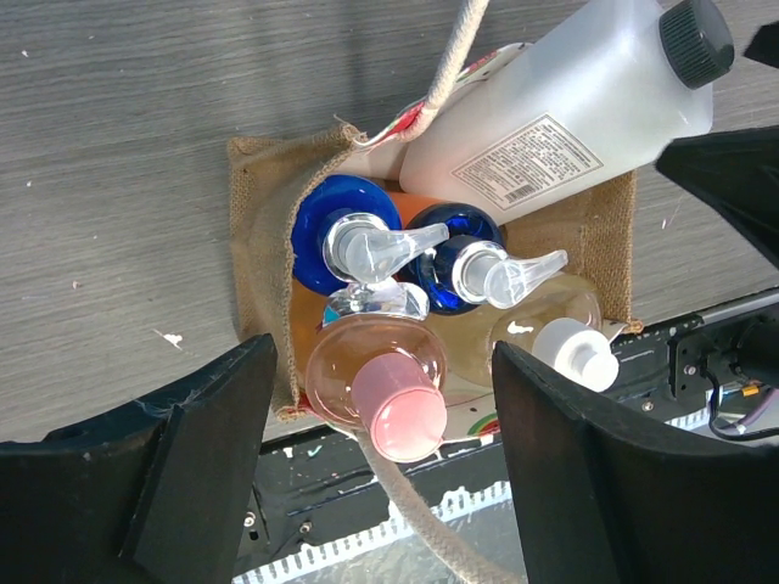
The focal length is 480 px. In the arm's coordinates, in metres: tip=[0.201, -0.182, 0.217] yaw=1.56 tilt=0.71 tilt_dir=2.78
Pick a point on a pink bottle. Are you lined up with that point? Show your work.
Pink bottle: at (377, 365)
Spot straight below the gripper: (347, 306)
Error right in the picture ≈ 0.006 m
Error up in the picture ≈ -0.016 m
Picture right, in the arm's axes = (cos(yaw), sin(yaw)) = (cos(1.56), sin(1.56)) = (0.011, 1.000)
Picture up, in the arm's axes = (-sin(yaw), cos(yaw)) = (-1.000, 0.011)
Move = error right · picture right + error up · picture up = 0.006 · (0.011, 1.000) + (-0.016) · (-1.000, 0.011) = (0.016, 0.006) m
Goal = tip + move = (0.201, -0.182) + (0.016, 0.006) = (0.217, -0.176) m
Distance to move = √(0.016² + 0.006²) = 0.017 m
Lined up (within 0.02 m)? 0.017 < 0.02, so yes
